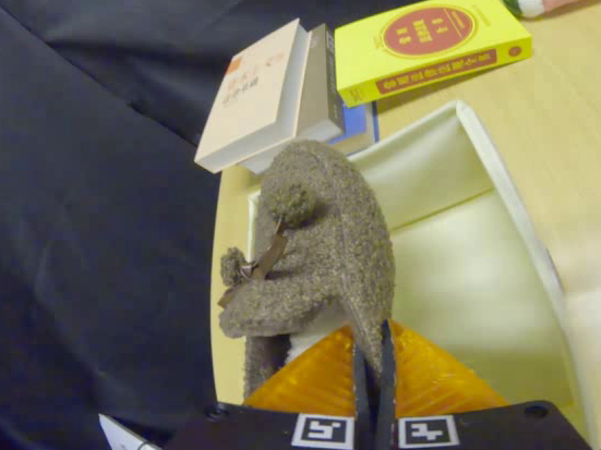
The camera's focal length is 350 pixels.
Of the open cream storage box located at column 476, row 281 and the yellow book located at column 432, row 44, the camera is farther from the yellow book.
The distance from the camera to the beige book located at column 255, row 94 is forty-eight centimetres.
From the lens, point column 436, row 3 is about forty centimetres away.
